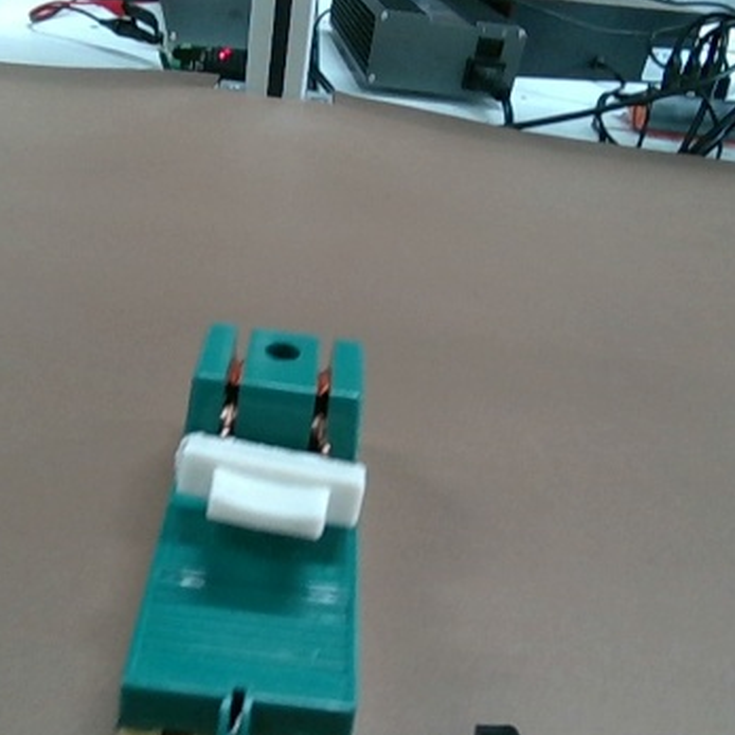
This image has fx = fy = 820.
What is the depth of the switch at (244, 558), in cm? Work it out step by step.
Real size ~ 4.2 cm
Edge pixels: (155, 548), (359, 572)
Size in the image = sqrt((359 - 155)**2 + (572 - 548)**2) = 205 px
Depth = focal length * real size / size in the image = 820 * 4.2 / 205 = 16.8 cm
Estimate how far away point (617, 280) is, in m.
0.375
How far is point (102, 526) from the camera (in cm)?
21.1
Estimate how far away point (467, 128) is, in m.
0.549
